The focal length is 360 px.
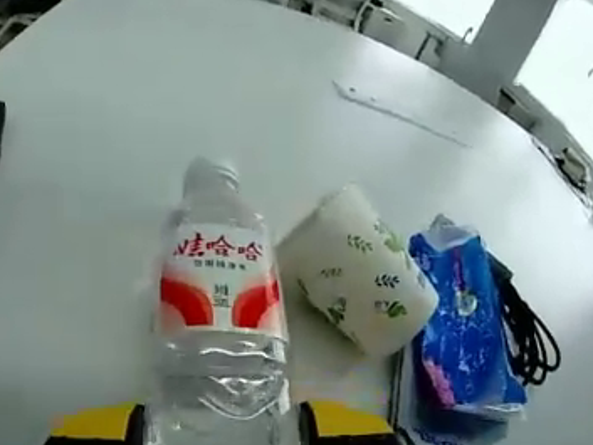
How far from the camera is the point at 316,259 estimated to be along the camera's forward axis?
163mm

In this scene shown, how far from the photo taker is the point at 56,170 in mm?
191

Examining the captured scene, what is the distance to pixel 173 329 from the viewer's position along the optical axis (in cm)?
10.7

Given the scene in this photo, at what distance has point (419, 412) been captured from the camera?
16.6 cm

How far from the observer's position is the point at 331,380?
0.575 feet

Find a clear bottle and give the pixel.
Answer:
(214, 338)

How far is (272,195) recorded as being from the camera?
0.258 meters

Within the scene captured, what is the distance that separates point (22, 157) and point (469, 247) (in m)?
0.320

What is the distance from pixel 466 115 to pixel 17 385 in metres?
0.953

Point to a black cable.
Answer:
[531,341]

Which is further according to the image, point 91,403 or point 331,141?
point 331,141

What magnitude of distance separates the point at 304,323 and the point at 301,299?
1.5 centimetres

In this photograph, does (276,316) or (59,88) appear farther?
(59,88)

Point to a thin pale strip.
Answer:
(402, 115)

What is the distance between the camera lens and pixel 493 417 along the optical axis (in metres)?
0.160

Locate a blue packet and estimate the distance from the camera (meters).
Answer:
(461, 345), 0.199 meters

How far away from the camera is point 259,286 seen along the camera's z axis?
0.407ft

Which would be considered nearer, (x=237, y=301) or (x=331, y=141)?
(x=237, y=301)

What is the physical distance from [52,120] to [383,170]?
31.3cm

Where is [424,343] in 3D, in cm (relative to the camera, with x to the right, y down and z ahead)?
(7.7, 6.7, 18.9)

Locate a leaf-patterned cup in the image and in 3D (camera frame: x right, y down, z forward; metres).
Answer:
(355, 291), at (0.028, 0.031, 0.163)

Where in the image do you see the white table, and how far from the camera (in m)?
(94, 86), 0.274 m

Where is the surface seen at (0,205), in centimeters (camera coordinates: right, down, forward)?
(-17.0, -1.4, 15.5)
